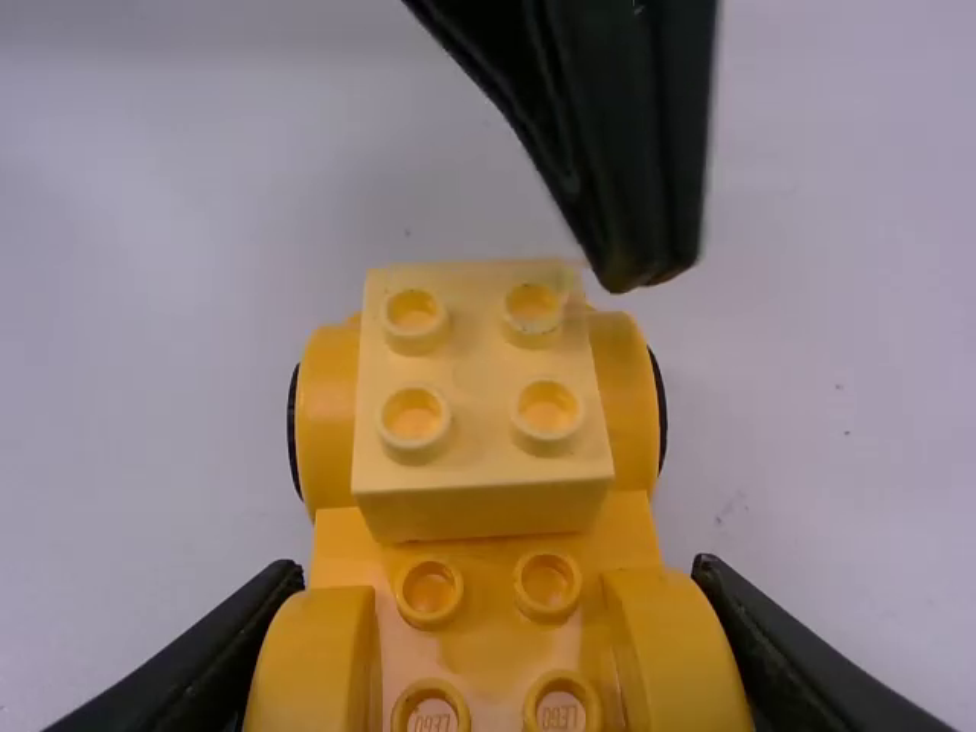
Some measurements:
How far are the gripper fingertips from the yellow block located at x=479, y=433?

0.034 metres

